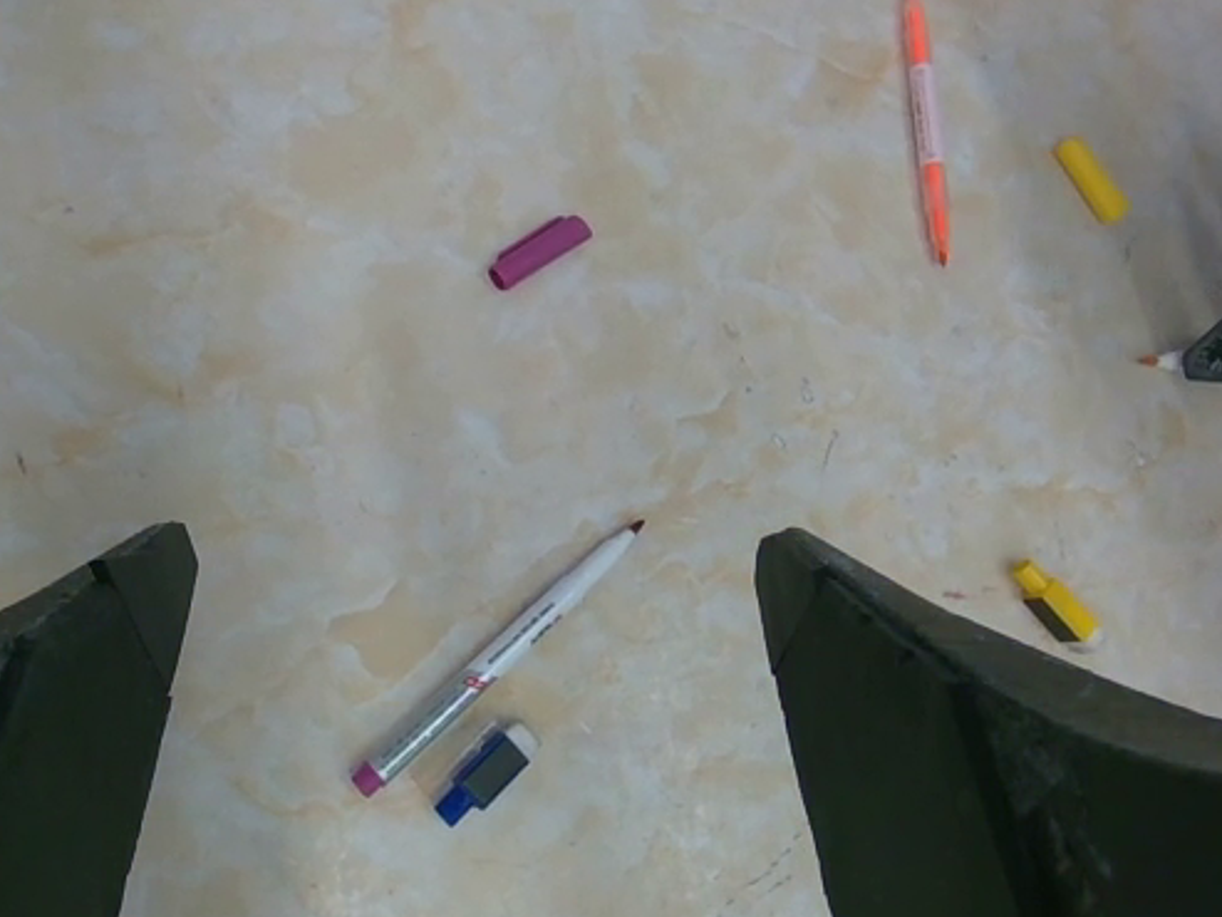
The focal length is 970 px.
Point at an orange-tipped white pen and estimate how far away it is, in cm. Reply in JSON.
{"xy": [918, 45], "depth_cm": 43.0}
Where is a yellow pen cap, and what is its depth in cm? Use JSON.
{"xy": [1089, 179], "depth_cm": 43.0}
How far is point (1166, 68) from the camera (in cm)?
46.5
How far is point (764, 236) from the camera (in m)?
0.397
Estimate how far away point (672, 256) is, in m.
0.386
